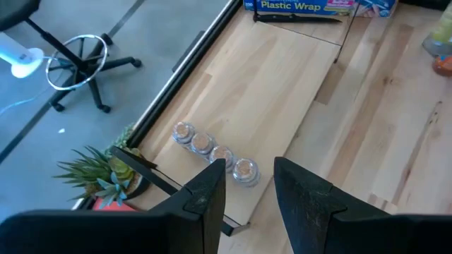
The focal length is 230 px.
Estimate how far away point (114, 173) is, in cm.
40.7
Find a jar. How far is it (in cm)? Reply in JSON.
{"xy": [245, 173], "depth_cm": 34.6}
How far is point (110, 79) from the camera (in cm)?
166.7
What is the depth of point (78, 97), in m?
1.660
